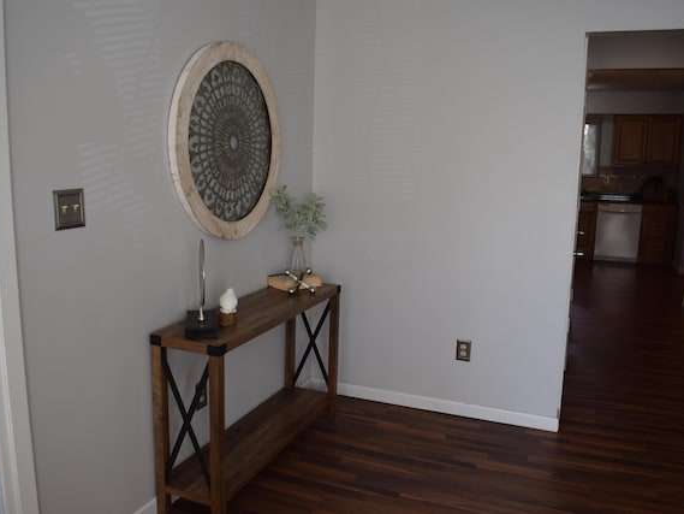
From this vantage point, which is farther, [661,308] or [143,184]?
[661,308]

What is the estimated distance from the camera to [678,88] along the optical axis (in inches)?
339

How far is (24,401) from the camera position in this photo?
1.81 m

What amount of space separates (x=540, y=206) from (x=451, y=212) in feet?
1.48

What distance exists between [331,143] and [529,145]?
107cm

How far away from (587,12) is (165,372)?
250 centimetres

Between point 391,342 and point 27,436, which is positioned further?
point 391,342

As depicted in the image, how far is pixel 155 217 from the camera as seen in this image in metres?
2.34

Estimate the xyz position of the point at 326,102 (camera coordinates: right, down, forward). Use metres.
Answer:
(-0.09, -0.86, 3.56)

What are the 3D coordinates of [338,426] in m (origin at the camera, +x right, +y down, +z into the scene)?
(-0.02, 0.89, 3.37)

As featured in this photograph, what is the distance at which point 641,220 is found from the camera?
8848mm

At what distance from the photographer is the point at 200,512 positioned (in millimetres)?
2535

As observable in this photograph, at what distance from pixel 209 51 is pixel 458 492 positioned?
209 centimetres

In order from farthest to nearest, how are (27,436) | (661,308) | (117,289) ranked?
(661,308), (117,289), (27,436)

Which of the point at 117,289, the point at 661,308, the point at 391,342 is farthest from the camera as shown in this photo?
the point at 661,308

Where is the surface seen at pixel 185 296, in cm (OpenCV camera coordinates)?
(-63, 16, 256)

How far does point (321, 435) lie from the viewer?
3.26 meters

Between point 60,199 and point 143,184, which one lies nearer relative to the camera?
point 60,199

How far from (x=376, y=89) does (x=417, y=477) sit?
1.98 meters

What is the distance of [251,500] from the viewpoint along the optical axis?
104 inches

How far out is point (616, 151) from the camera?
9.17 metres

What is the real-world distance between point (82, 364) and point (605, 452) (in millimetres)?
2469

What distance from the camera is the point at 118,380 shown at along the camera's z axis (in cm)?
220
